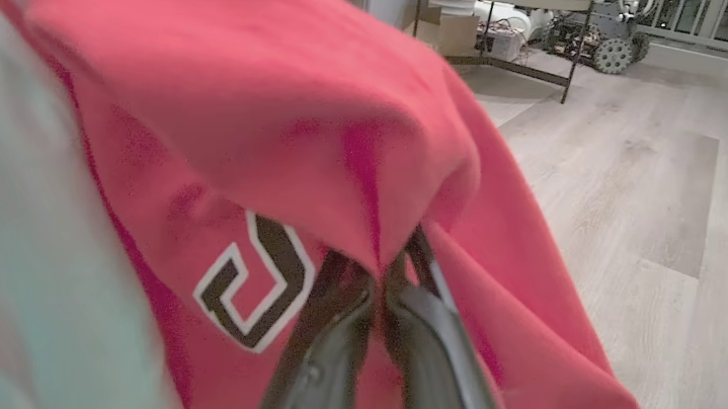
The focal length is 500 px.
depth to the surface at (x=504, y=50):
2.73m.
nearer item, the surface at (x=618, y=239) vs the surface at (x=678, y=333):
The surface at (x=678, y=333).
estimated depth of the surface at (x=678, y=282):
1.13m.
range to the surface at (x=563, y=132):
1.88m.
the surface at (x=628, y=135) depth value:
1.93m.
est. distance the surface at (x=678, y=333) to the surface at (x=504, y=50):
2.07m.
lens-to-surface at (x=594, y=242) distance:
1.24m.
